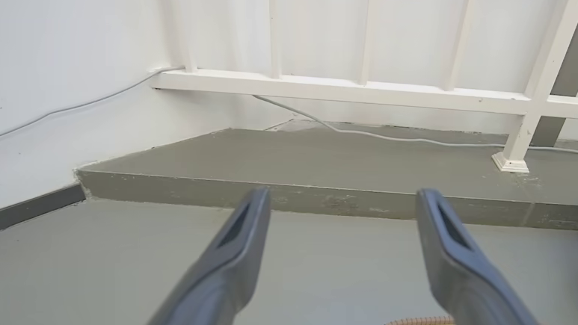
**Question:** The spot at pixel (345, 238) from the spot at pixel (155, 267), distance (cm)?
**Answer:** ~37.7 cm

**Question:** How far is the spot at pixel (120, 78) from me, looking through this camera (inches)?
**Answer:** Roughly 32.2 in.

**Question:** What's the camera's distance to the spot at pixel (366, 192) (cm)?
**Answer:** It's 78.8 cm away.

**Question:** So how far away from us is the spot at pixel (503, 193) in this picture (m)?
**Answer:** Roughly 0.776 m.

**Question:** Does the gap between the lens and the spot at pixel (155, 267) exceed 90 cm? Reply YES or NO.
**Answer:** NO

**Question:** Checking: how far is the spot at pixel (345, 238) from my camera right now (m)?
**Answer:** It's about 0.768 m away.

